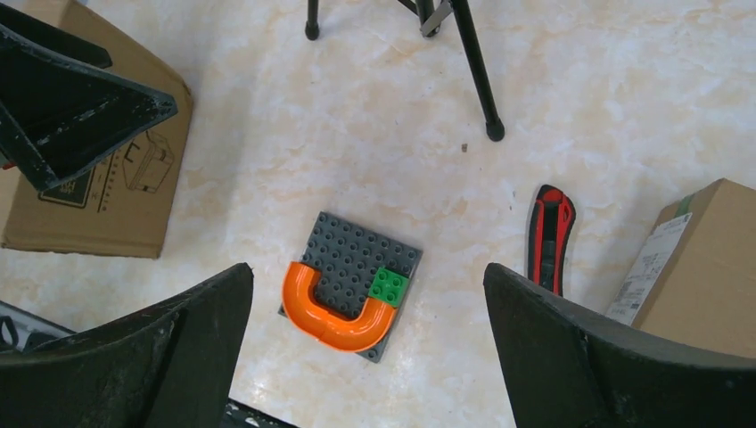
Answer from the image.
Q: Would a small leftward shift of the gripper, as seen by the wrist camera, take it away from or toward the black-and-red cutter?
A: away from
Q: Which half of the photo would a careless crop have to discard to lose the part of the smaller brown cardboard express box seen at (101, 216), left or right?
A: left
Q: In a left-right flipped copy of this image, is the black-and-red cutter to the right or left of the gripper?
A: left
